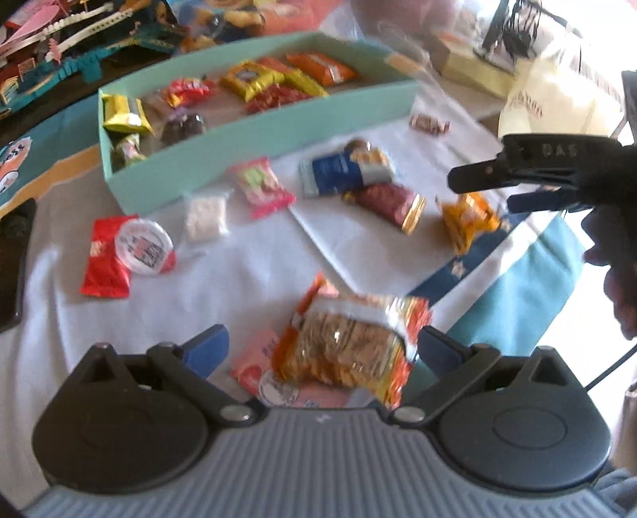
In this image, is the maroon bar located at 390,203 over 190 millimetres away from the camera?
Answer: Yes.
What distance is the blue-and-white packet located at 342,171 from the camera at, in mm?
Answer: 275 millimetres.
Does the red packet located at 106,259 lie beyond 100 millimetres of the camera?
Answer: Yes.
What's the distance from my viewpoint to the teal box located at 223,148, in mm?
Answer: 245 millimetres.
Depth estimate for the spot at pixel 126,84, please. Measure in mm.
Answer: 301 millimetres.
Estimate the depth separation of the spot at pixel 573,305 relative to the round white lid located at 143,247. Measure in mm.
Answer: 38 millimetres.
Which is more close to camera, the spot at pixel 435,57 or the pink packet located at 263,185?
Answer: The pink packet located at 263,185.
